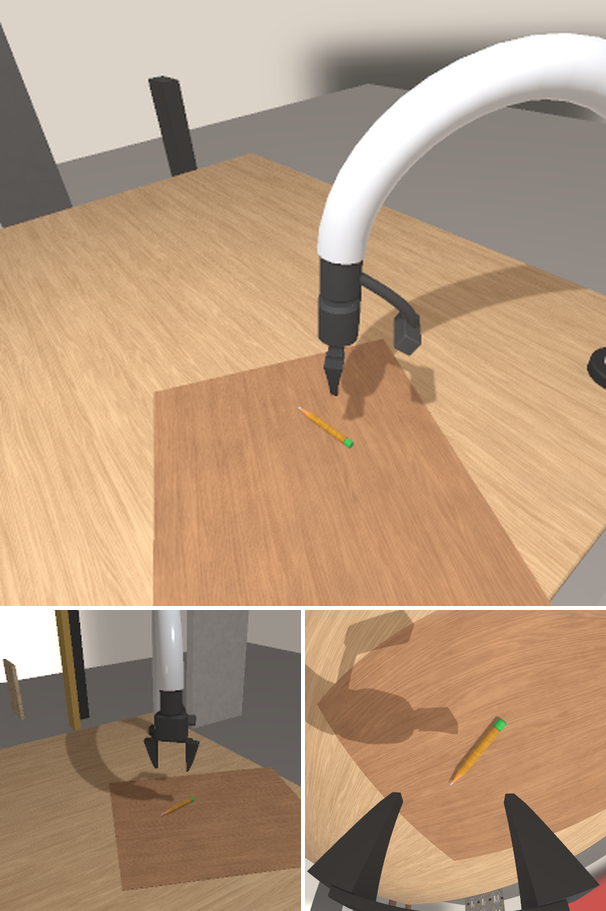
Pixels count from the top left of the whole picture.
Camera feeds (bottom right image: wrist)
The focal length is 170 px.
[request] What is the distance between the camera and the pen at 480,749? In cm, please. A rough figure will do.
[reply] Roughly 18 centimetres.
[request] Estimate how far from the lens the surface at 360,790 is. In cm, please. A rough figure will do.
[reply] Maybe 24 centimetres.
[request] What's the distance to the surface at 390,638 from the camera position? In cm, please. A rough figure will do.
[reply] It's about 13 centimetres away.
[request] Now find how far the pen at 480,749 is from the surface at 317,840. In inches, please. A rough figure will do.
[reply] Approximately 23 inches.
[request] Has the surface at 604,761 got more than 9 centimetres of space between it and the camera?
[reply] Yes
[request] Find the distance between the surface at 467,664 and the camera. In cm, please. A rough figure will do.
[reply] Roughly 14 centimetres.
